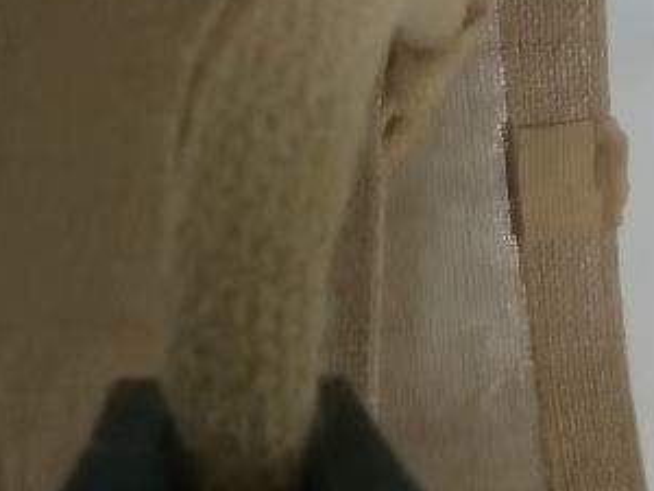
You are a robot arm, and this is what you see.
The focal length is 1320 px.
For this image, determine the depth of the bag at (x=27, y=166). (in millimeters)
Its depth is about 432mm.
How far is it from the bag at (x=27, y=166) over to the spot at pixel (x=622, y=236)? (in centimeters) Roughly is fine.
I get 22cm.
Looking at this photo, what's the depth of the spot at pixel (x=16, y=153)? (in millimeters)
It's about 434mm away.
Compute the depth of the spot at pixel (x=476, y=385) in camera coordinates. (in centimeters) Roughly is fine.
Roughly 45cm.
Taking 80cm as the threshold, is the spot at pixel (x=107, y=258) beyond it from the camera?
no
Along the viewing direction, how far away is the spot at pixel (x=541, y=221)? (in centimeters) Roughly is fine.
Looks like 46cm.
